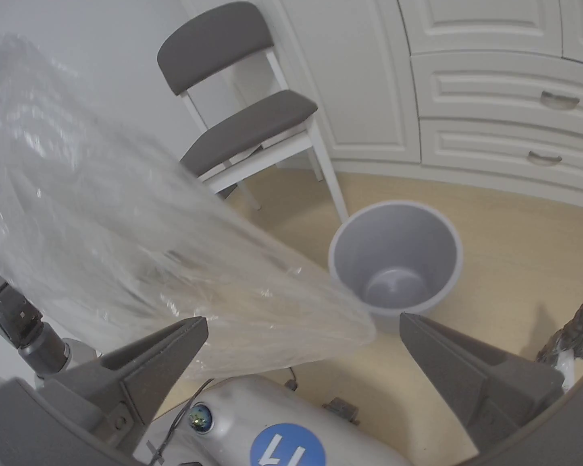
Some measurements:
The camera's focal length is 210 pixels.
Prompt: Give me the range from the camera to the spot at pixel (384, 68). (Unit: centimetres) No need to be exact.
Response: 45 cm.

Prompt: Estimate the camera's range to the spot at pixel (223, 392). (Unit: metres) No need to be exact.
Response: 0.28 m.

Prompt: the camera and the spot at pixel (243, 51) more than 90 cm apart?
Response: No.

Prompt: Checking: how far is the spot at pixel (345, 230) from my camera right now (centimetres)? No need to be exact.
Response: 41 cm.

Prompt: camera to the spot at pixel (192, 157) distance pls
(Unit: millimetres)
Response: 467 mm.

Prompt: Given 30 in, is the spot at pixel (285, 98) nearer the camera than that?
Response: Yes.

